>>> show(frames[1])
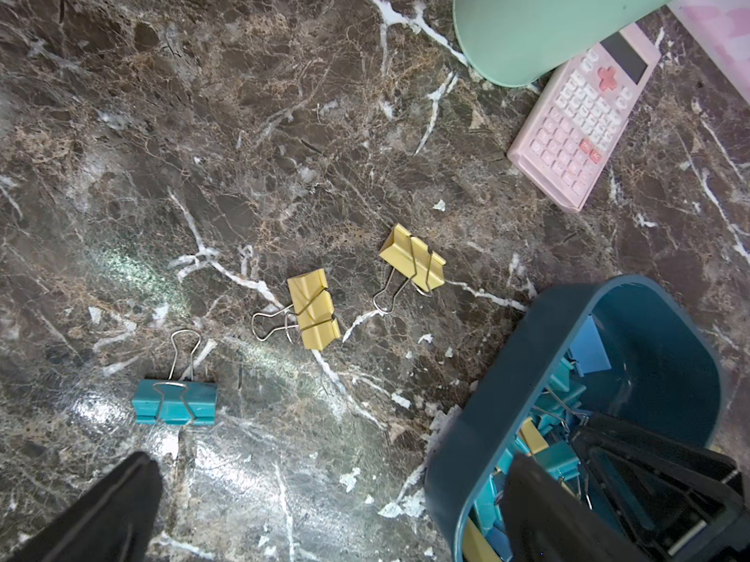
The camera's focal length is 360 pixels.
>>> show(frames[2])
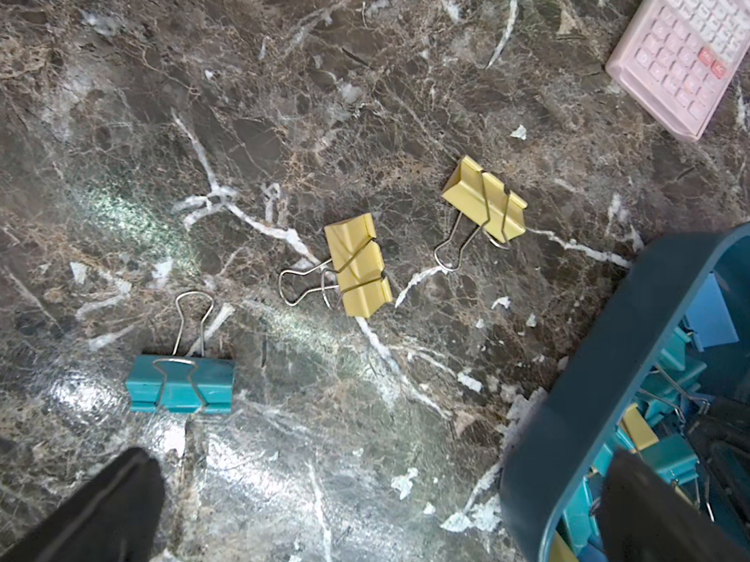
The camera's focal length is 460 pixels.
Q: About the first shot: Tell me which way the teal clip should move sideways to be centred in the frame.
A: right
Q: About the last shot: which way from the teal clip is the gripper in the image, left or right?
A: right
